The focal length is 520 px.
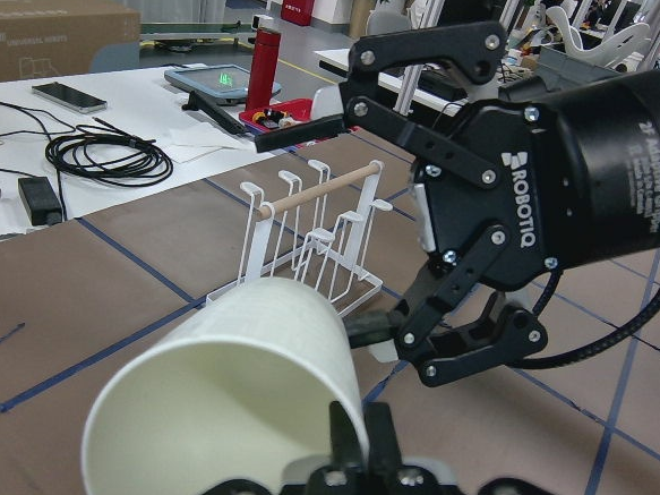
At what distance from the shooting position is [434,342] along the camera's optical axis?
24.2 centimetres

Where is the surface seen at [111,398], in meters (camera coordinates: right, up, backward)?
(-0.063, -0.043, -0.151)

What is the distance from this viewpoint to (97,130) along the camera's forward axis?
112.2cm

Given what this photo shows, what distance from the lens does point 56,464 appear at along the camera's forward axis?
44.5 cm

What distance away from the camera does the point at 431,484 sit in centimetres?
11.2

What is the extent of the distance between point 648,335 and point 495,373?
1.101ft

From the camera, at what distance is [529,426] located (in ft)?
2.026

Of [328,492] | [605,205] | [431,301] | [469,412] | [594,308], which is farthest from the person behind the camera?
[594,308]

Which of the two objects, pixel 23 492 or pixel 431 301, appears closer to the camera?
pixel 431 301

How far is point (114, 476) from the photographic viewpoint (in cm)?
15.4

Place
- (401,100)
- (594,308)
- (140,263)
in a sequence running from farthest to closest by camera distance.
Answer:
(401,100) → (594,308) → (140,263)

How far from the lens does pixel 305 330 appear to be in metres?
0.159

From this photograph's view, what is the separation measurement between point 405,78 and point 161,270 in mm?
908

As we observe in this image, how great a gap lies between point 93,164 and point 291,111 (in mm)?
627

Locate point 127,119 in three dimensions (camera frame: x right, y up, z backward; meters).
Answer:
(-0.471, 0.298, -1.218)

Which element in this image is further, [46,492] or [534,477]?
[534,477]

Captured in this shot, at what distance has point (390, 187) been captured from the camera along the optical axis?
107.3 cm

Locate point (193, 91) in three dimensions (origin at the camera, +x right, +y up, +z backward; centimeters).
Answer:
(-35.4, 40.4, -135.3)

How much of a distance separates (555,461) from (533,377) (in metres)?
0.129

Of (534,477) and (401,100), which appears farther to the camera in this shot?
(401,100)

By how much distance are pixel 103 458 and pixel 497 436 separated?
530 mm

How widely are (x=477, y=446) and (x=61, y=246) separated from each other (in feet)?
1.852

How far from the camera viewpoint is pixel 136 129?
118.4cm
